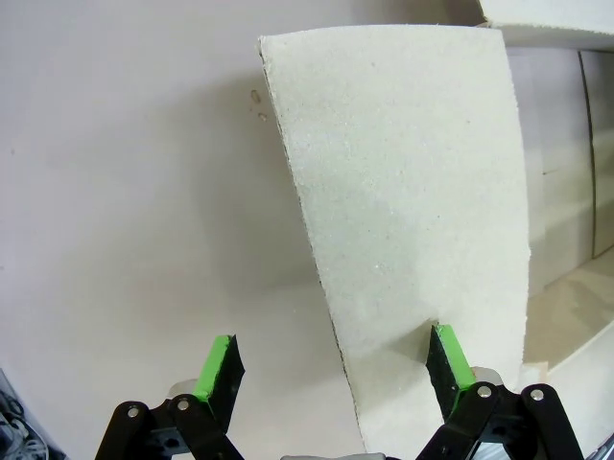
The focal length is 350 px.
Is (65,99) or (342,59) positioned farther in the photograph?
(65,99)

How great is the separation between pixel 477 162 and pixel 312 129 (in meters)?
0.070

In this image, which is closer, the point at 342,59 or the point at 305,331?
the point at 342,59

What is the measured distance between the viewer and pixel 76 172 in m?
0.208

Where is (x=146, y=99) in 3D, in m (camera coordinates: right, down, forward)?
(-0.108, -0.092, 0.205)

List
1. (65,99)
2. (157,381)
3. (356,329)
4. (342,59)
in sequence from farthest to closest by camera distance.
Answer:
(157,381), (65,99), (356,329), (342,59)

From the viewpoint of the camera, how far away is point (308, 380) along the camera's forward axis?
287mm

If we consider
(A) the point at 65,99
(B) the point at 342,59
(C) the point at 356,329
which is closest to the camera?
(B) the point at 342,59

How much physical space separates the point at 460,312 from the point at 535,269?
224mm

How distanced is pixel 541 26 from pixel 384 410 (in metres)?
0.227

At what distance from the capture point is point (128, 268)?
0.765 ft

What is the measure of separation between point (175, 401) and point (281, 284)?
0.164 meters

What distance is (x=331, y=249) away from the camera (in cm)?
12.7

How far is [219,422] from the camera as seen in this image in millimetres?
103

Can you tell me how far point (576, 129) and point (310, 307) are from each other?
32.1 cm

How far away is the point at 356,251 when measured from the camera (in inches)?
5.05

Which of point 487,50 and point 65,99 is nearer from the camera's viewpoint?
point 487,50

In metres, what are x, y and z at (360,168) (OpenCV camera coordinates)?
(0.019, -0.024, 0.121)

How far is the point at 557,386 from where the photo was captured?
21.5 cm

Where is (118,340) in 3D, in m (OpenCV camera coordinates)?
(-0.154, 0.086, 0.247)

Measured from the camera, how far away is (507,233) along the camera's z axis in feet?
0.465

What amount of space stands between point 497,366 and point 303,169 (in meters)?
0.149

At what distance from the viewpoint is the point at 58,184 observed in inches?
8.13
